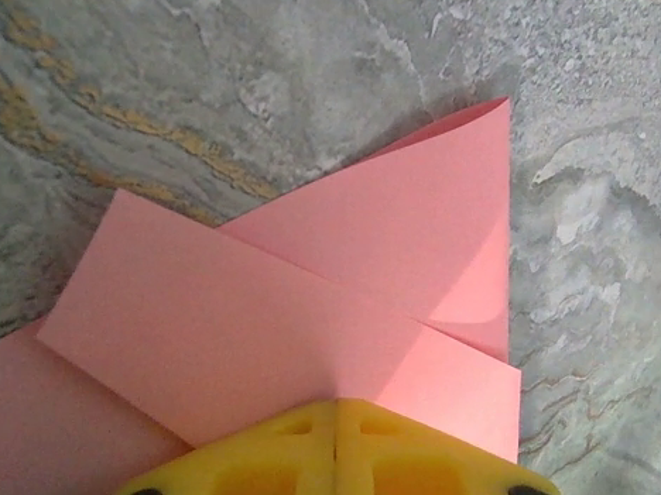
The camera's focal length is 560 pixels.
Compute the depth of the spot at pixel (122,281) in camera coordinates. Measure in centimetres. 6 cm
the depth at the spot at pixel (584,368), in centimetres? 17 cm
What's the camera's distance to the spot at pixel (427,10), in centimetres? 8 cm
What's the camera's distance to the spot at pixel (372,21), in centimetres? 7 cm
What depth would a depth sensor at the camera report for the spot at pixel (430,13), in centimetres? 8 cm
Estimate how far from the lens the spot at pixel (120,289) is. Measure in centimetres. 6 cm
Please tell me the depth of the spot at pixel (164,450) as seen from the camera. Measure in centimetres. 7 cm
